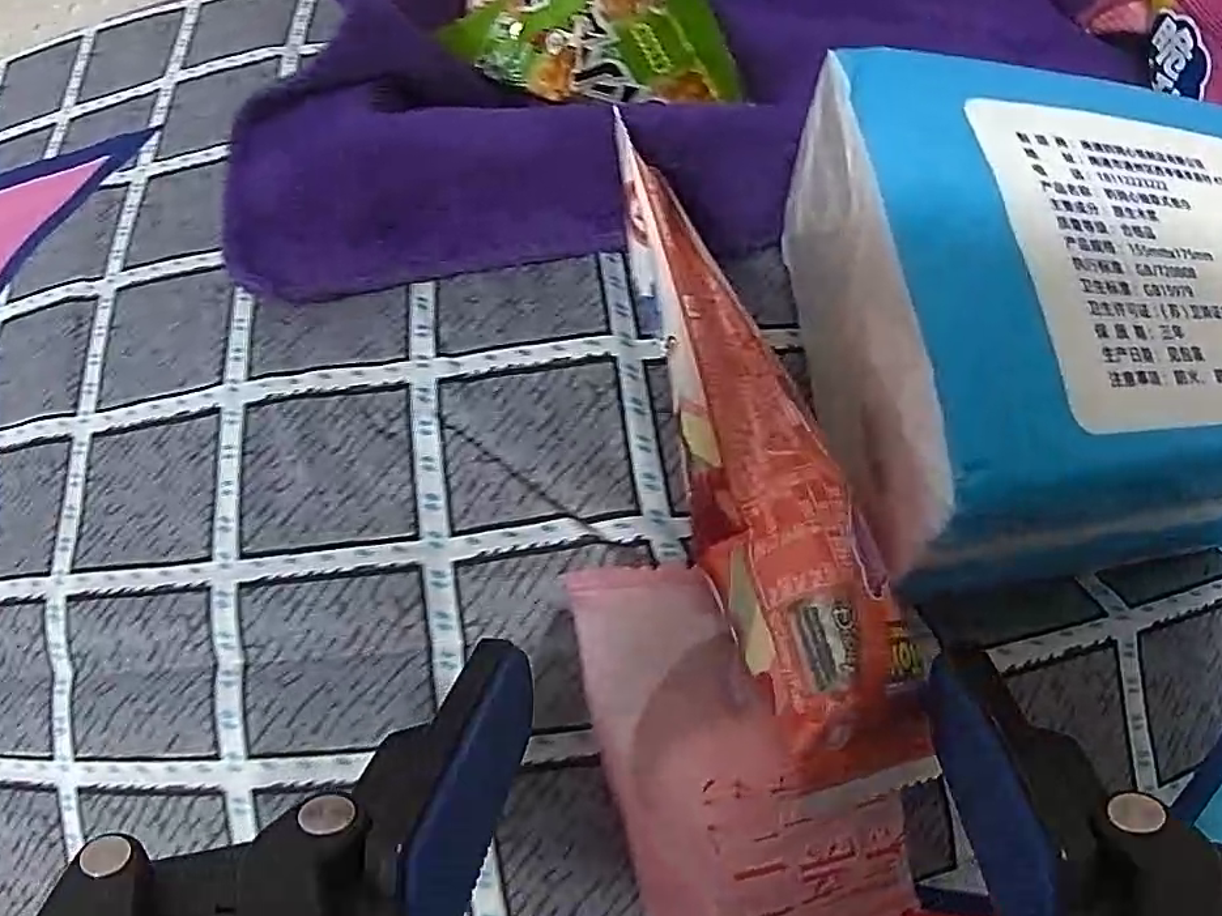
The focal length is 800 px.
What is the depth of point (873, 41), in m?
0.217
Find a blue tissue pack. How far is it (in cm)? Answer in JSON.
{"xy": [1123, 315], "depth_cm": 11.0}
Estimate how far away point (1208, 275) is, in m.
0.116
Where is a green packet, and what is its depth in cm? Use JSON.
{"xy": [601, 26], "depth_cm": 15.2}
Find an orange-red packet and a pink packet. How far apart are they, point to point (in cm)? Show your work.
Orange-red packet: pixel (757, 485), depth ≈ 12.2 cm
Pink packet: pixel (744, 812), depth ≈ 10.2 cm
Offset in the image plane ≈ 4.4 cm
Depth offset = 12.2 - 10.2 = 2.0 cm
Distance = sqrt(offset in the image plane^2 + depth offset^2) = sqrt(4.4^2 + 2.0^2) = 4.8 cm
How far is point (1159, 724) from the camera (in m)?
0.139
